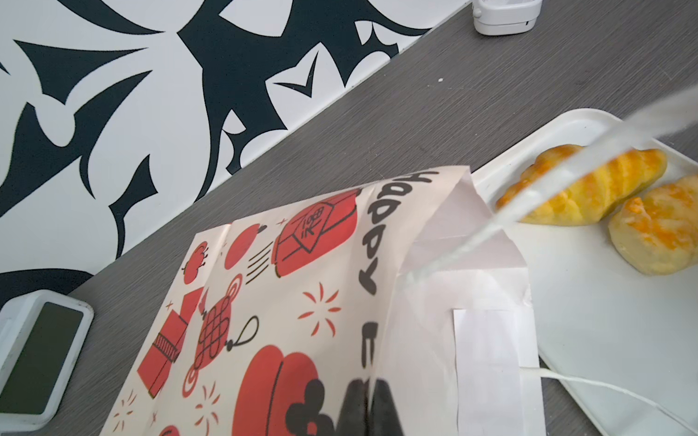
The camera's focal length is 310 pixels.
Distance of the spot at x=137, y=257 relative to the spot at x=661, y=149, in centimeters? Approximately 65.6 cm
Quick one: depth of the spot at x=354, y=61, in centimeters? Approximately 53.3 cm
Would you say the spot at x=137, y=257 sits under 90 cm away from the camera? Yes
